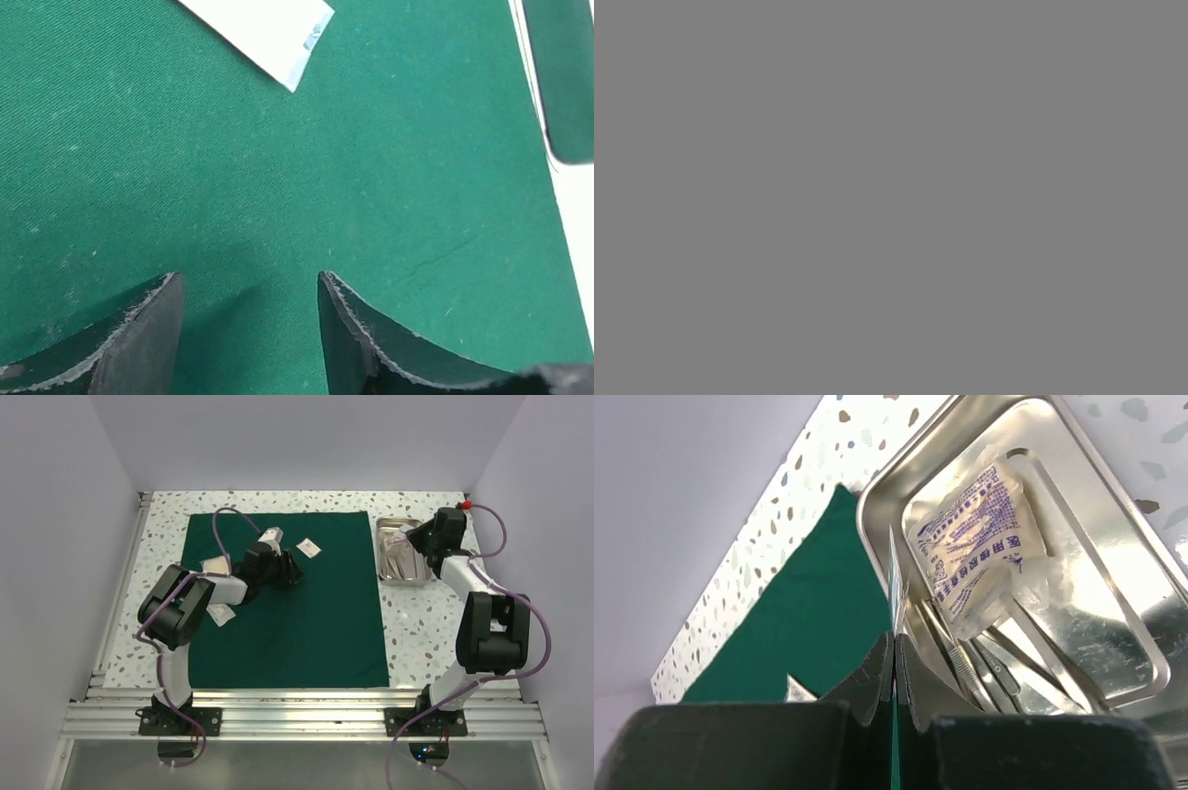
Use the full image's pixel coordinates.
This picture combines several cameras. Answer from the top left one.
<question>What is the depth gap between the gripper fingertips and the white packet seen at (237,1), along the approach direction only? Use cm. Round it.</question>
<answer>10 centimeters</answer>
